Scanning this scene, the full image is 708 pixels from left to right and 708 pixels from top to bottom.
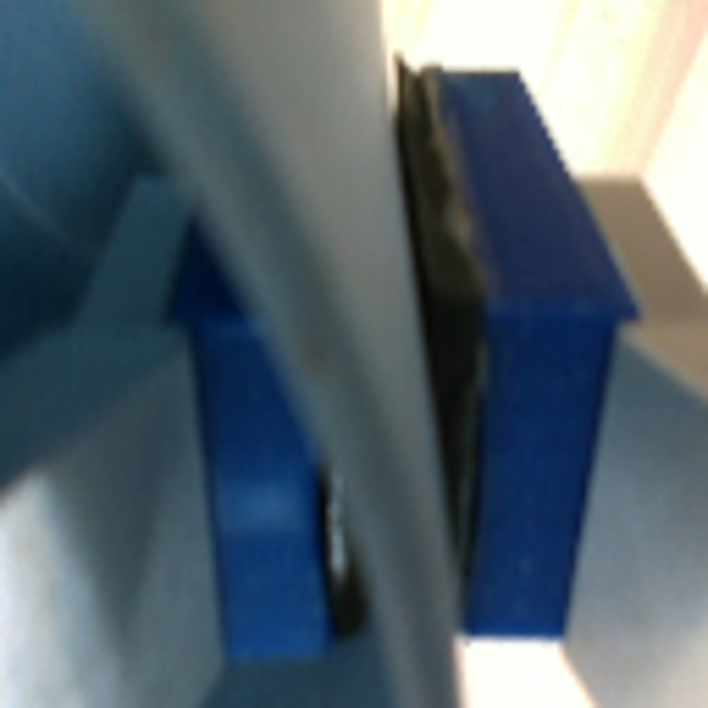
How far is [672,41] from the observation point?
35.9 cm

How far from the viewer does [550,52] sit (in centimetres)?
36.4

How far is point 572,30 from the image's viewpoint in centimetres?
36.0

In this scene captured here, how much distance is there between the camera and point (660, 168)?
1.237ft

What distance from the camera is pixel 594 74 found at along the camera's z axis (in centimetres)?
36.6

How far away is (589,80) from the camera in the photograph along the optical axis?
36.6cm

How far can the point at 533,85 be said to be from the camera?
1.212 feet

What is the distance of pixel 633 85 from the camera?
1.201 ft

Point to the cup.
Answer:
(351, 301)
